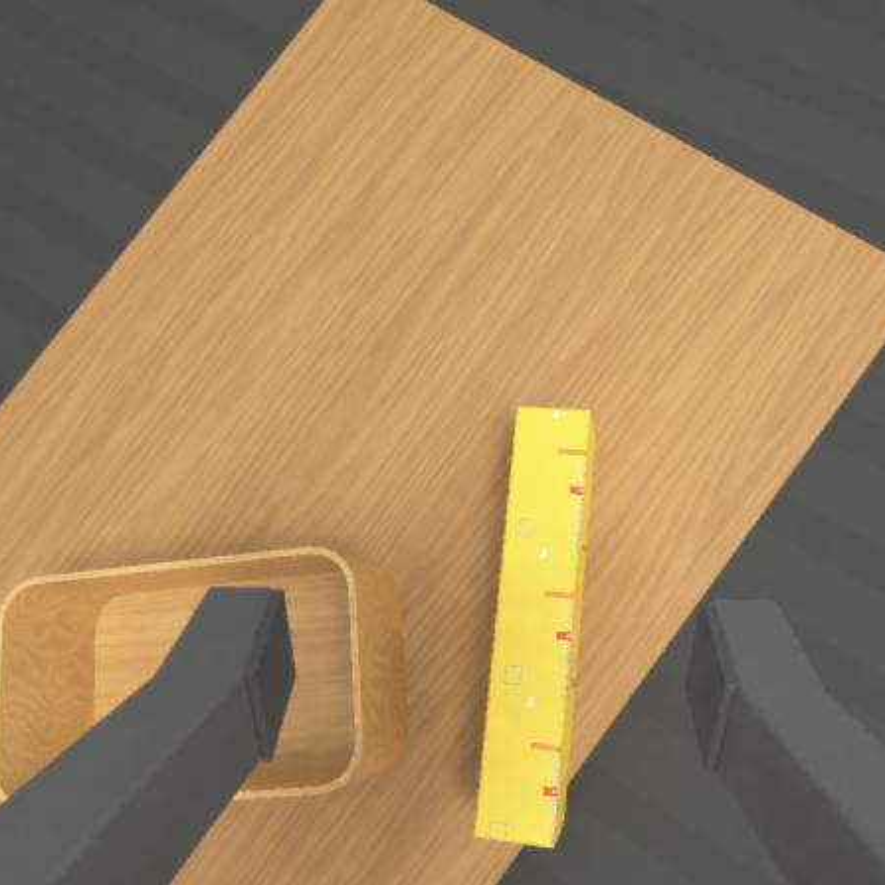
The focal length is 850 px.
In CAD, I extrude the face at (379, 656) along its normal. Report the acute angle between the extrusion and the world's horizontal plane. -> 0°.
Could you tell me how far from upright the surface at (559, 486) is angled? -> 90°.
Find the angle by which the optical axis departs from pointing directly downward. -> 19°.
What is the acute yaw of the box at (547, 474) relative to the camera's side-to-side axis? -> 83°.
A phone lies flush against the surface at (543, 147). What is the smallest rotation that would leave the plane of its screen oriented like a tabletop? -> 0°.
